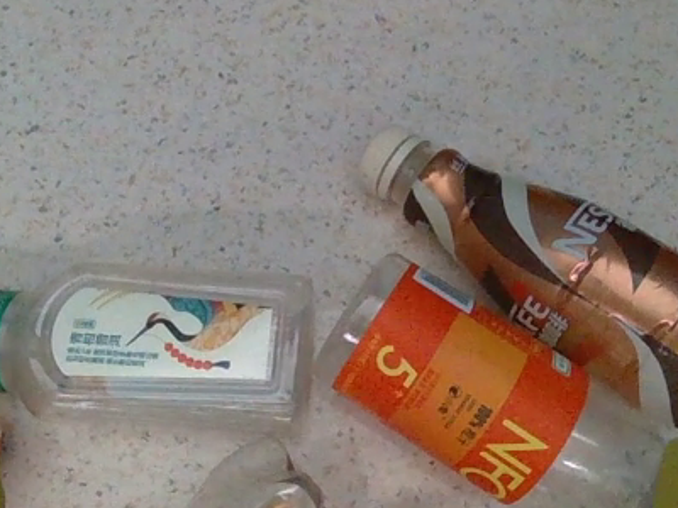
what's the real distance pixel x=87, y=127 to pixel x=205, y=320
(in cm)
The distance is about 15 centimeters.
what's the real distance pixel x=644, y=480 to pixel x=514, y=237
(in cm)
The distance is about 9 centimeters.
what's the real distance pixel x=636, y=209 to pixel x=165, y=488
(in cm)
The distance is about 24 centimeters.
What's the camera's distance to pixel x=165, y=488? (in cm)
Approximately 27 centimeters.
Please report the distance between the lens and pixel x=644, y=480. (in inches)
9 inches, roughly.
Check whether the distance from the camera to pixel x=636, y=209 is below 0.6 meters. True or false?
True.
